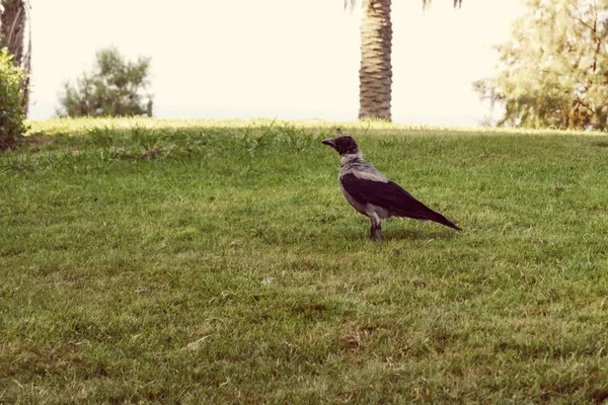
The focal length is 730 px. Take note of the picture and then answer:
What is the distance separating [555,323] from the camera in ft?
15.9

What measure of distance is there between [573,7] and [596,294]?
88.5 feet

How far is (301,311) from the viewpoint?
529cm

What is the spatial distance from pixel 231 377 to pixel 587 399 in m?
1.93

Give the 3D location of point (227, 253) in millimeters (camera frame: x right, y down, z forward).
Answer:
(-728, 487, 6980)

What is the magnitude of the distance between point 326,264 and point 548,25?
26.3 m

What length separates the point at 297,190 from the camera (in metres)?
10.1

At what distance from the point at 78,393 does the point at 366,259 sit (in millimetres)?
3203

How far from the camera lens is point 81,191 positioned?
10.2 m

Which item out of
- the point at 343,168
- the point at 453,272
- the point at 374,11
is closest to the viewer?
the point at 453,272

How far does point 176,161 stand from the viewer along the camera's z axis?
40.4ft

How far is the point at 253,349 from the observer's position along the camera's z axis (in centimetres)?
461

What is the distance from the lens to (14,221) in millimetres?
8758

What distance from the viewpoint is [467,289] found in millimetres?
5688

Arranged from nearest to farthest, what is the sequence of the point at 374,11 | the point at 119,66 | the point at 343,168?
the point at 343,168 → the point at 374,11 → the point at 119,66

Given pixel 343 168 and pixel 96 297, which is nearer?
pixel 96 297

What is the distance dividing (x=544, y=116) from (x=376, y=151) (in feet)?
66.3

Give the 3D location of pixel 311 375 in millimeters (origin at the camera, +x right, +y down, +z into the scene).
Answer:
(44, 999, 4242)

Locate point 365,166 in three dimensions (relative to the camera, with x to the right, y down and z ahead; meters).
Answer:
(0.62, -0.36, 7.39)

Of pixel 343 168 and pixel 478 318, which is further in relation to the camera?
pixel 343 168

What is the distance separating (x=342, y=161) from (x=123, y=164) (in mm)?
5598

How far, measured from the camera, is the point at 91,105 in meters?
35.6

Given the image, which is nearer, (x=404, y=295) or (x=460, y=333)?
(x=460, y=333)
